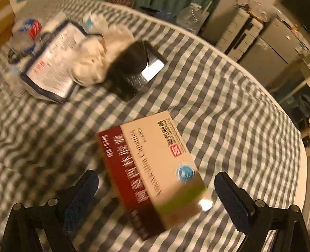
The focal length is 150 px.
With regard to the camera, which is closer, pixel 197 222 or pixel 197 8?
pixel 197 222

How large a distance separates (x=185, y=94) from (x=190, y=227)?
157mm

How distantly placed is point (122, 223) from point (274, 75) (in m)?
1.584

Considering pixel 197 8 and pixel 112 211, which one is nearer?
pixel 112 211

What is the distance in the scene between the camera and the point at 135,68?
149mm

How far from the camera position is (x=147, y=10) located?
143.1 cm

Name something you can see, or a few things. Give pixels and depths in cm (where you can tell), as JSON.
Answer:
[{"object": "checked cloth", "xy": [228, 103], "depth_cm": 18.4}, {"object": "medicine box", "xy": [150, 172]}]

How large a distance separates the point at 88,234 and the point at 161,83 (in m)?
0.192

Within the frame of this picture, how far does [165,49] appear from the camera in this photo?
0.193m

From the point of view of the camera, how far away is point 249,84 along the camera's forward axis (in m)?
0.206

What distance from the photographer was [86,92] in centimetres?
16.3

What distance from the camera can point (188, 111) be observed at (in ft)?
0.564

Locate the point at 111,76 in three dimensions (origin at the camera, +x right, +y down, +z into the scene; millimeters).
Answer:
(-49, -56, 154)

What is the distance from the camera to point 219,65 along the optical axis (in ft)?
0.663

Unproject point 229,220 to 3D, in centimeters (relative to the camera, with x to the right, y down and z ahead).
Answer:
(8.8, 11.1, 13.0)

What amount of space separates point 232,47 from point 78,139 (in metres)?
1.425

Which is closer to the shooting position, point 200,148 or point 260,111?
point 200,148

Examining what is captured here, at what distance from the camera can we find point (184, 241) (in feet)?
0.380
